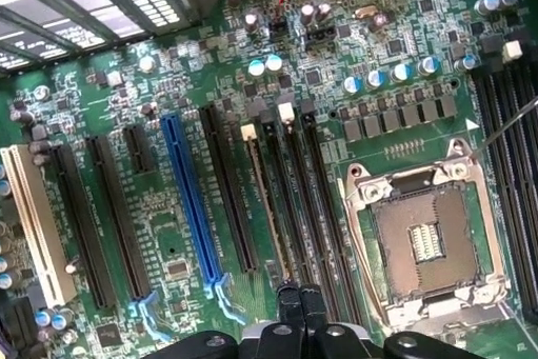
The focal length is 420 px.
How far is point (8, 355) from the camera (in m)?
0.183
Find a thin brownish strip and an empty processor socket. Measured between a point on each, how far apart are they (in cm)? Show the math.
Thin brownish strip: pixel (270, 206), depth ≈ 22.1 cm
Empty processor socket: pixel (423, 238), depth ≈ 22.4 cm
Difference in the image plane ≈ 8.5 cm
Depth difference = 22.4 - 22.1 = 0.3 cm
Distance = √(difference in the image plane² + depth difference²) = √(8.5² + 0.3²) = 8.5 cm
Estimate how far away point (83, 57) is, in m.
0.218
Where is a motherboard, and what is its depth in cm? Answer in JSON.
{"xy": [65, 102], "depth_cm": 21.9}
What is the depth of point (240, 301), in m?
0.227
